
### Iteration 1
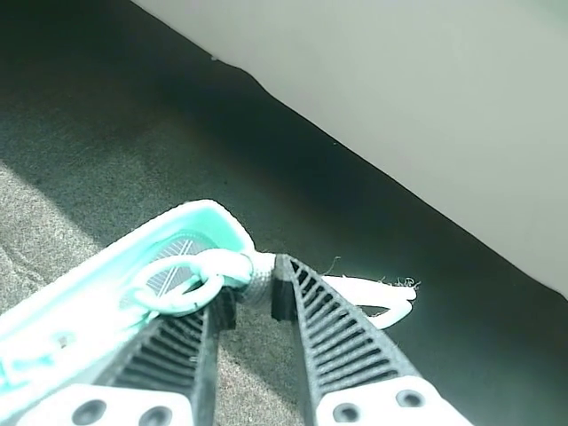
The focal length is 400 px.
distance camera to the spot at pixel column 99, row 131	30.2 cm
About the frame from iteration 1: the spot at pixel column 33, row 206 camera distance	26.7 cm

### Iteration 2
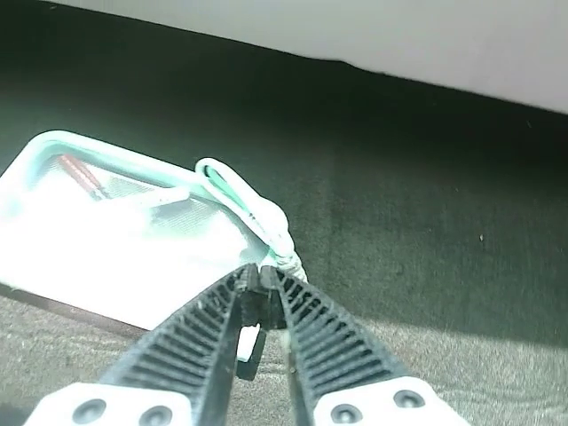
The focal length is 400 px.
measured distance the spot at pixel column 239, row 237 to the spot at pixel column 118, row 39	23.5 cm
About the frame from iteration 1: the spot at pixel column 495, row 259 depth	31.6 cm
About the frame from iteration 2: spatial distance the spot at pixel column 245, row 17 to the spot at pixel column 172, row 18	7.2 cm

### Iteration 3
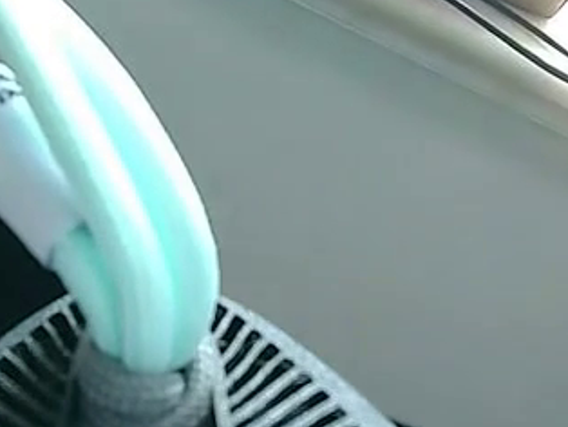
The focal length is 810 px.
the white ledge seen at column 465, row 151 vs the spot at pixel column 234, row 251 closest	the white ledge seen at column 465, row 151
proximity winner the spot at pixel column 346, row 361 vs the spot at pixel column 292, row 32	the spot at pixel column 292, row 32
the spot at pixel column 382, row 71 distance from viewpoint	39.3 cm

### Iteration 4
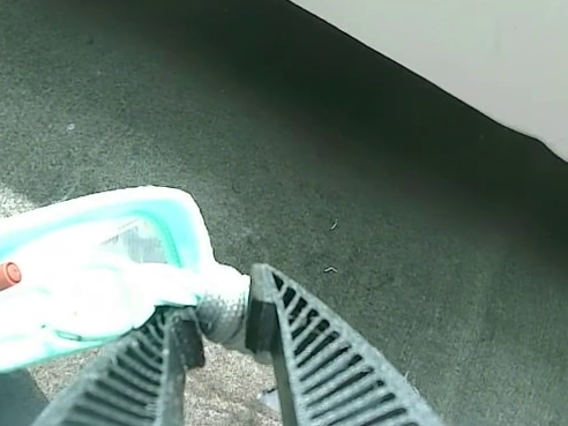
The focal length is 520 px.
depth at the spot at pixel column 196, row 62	29.8 cm
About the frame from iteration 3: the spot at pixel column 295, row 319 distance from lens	48.7 cm
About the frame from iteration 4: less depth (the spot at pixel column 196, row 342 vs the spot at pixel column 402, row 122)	the spot at pixel column 196, row 342
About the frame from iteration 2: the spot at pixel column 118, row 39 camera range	39.2 cm
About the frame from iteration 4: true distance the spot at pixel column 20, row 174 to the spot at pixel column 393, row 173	19.8 cm
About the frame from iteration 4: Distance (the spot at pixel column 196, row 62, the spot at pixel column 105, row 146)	7.1 cm
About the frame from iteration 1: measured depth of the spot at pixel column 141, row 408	7.3 cm
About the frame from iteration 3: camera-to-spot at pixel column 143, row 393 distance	10.2 cm
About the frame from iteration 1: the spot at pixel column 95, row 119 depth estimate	30.5 cm
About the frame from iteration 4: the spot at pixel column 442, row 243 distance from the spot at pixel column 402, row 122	7.5 cm
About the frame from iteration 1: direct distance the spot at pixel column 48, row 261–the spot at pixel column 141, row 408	22.2 cm
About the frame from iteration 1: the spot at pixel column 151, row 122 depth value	31.4 cm
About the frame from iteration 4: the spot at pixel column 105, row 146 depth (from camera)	27.4 cm
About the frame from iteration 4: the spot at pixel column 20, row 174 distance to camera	26.2 cm
